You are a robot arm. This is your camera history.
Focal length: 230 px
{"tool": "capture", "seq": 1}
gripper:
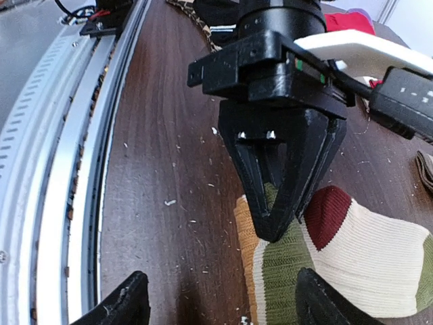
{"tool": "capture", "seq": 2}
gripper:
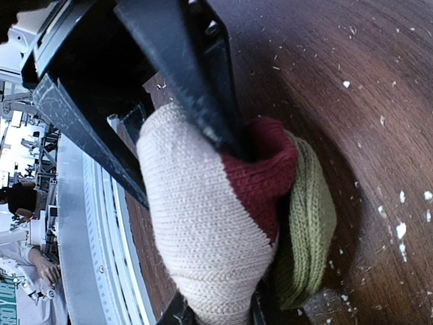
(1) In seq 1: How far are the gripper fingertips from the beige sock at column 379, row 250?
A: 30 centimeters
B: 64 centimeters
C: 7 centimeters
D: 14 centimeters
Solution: D
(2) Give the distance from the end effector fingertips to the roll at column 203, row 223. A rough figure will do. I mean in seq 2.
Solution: 5 centimeters
